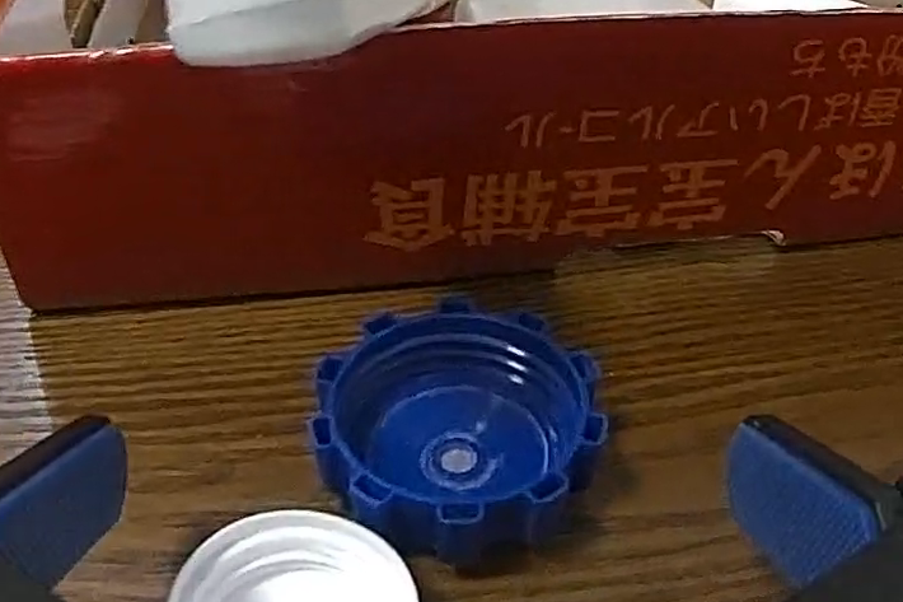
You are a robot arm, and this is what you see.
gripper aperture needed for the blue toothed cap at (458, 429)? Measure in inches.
2.0 inches
